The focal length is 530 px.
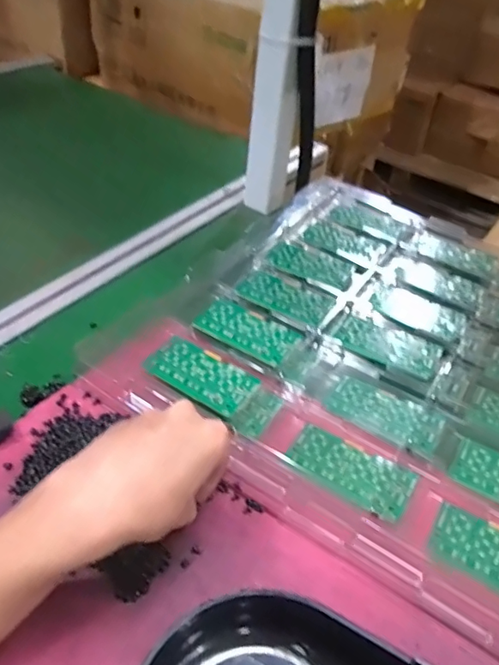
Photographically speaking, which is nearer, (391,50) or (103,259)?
(103,259)

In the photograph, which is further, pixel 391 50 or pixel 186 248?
pixel 391 50

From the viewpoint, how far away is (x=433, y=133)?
2.311m

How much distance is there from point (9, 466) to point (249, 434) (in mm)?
177

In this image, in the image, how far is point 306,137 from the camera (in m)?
0.658

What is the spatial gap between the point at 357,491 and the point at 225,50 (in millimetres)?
920

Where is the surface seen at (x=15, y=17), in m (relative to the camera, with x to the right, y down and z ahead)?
(-0.541, -0.730, 1.225)

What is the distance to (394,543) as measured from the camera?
0.357 meters

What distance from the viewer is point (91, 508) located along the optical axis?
0.839 ft

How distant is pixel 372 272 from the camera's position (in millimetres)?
575

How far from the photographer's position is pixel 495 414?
461 millimetres

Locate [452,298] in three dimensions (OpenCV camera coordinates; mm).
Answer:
(215, -36, 560)

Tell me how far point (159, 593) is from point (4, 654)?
0.089 m

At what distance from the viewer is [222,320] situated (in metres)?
0.492

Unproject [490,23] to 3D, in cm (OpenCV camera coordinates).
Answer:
(98.3, -125.9, 215.4)

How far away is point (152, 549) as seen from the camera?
0.343 m

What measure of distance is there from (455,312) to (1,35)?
4.035 ft

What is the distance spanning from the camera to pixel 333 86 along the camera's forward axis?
3.653ft

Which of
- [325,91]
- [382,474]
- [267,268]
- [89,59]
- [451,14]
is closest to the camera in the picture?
[382,474]

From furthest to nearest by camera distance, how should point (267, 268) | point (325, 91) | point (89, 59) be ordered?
point (89, 59), point (325, 91), point (267, 268)

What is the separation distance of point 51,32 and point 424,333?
123.6 cm

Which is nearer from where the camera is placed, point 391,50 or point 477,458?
point 477,458

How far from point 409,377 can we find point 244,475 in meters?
0.180
